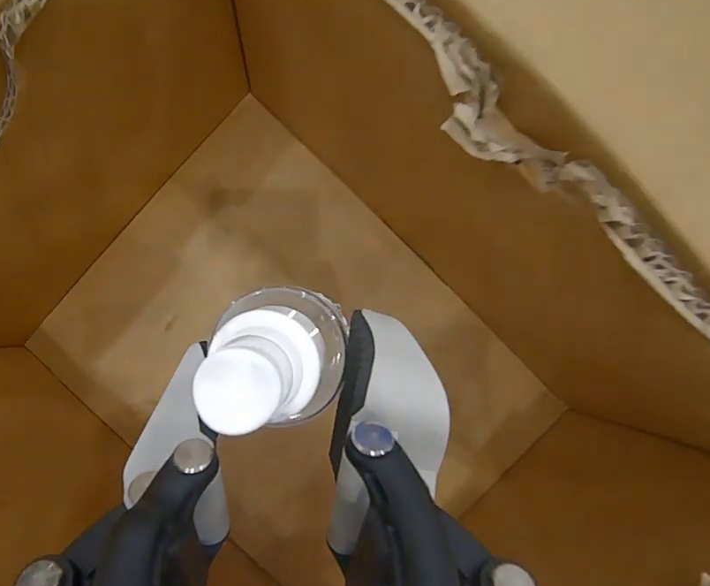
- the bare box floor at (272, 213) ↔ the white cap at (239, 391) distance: 21.3 centimetres.
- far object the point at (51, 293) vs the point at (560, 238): The point at (51, 293).
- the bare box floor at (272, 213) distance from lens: 27.9 centimetres.
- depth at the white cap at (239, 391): 8.1 centimetres.
